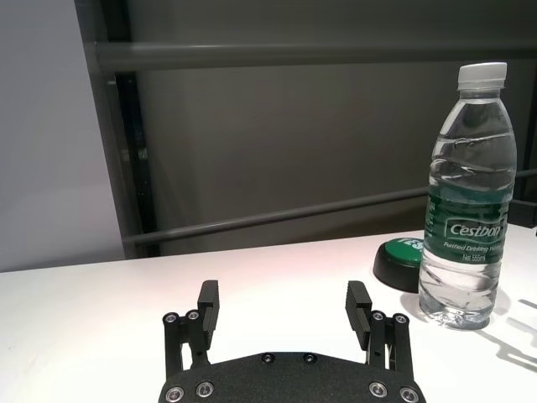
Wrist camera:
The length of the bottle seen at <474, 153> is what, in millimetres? 217
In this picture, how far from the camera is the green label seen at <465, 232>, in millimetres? 260
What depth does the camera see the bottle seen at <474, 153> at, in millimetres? 245
